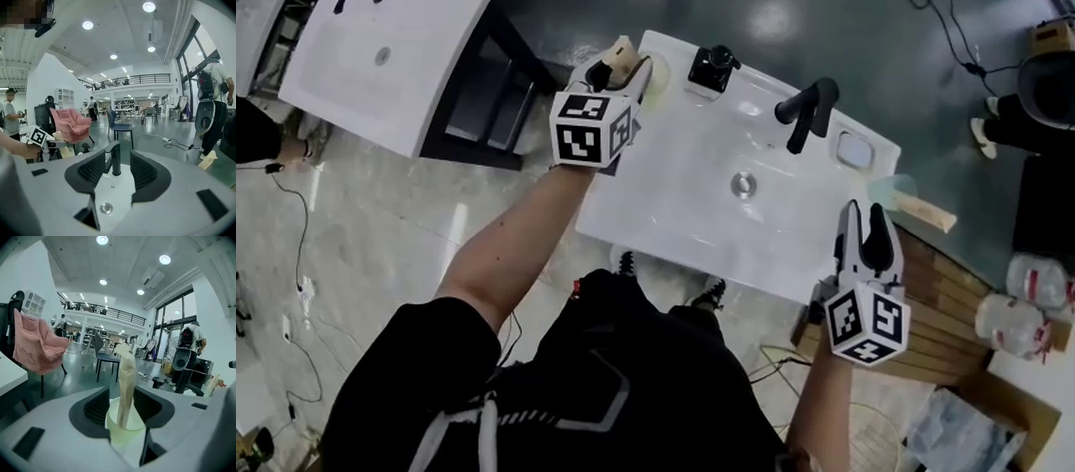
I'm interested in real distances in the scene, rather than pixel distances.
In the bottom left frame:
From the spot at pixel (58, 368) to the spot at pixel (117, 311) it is 6.14 meters.
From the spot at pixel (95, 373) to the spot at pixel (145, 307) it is 6.86 meters.
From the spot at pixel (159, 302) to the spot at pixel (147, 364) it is 4.68 meters.
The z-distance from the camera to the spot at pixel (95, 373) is 1.35 meters.
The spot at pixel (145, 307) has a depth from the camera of 5.37 meters.
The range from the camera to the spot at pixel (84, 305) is 5.20 meters.
